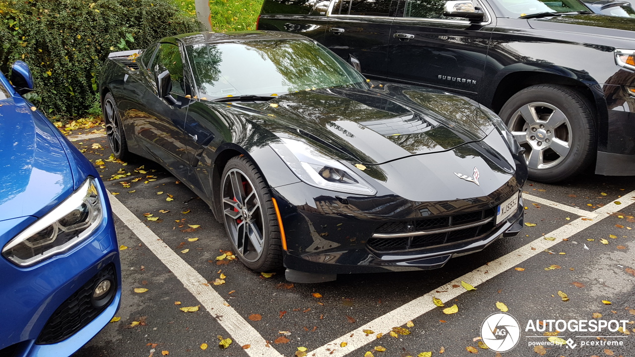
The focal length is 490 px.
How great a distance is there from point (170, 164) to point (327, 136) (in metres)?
1.61

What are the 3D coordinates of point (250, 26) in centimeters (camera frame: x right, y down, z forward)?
(-162, -367, 1180)

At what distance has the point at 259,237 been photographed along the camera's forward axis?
117 inches

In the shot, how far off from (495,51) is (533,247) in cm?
208

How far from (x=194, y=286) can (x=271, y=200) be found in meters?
0.77

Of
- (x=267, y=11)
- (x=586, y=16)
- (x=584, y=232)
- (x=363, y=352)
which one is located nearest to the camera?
(x=363, y=352)

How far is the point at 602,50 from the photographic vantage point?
3.93 m

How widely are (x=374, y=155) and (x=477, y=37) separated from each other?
2.58 meters

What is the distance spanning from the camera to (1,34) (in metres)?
6.20

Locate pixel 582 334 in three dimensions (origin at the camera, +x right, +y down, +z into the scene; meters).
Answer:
(1.33, 0.78, 2.45)

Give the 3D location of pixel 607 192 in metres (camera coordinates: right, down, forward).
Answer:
(2.55, 0.12, 4.29)

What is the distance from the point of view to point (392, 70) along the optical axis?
216 inches

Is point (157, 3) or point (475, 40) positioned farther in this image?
point (157, 3)

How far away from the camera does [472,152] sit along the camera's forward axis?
298cm

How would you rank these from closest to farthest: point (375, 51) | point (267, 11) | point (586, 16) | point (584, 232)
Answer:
point (584, 232) → point (586, 16) → point (375, 51) → point (267, 11)

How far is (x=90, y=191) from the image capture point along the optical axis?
218 cm

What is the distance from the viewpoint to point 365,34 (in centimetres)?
570

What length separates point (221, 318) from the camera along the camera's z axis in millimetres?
2658

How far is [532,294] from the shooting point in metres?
2.79

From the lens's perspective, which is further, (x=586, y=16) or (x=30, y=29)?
(x=30, y=29)

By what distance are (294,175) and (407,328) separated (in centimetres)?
99

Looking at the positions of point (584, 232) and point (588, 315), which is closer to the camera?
point (588, 315)

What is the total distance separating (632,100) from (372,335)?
9.50ft
